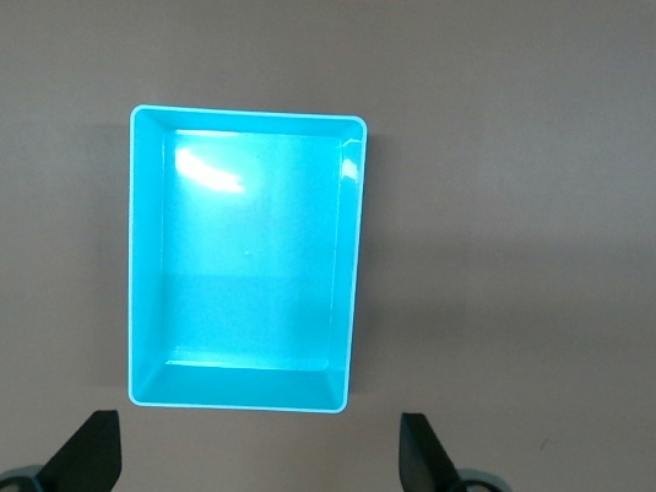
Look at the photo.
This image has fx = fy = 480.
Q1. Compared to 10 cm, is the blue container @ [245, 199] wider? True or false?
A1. True

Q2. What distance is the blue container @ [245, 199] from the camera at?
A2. 23 in

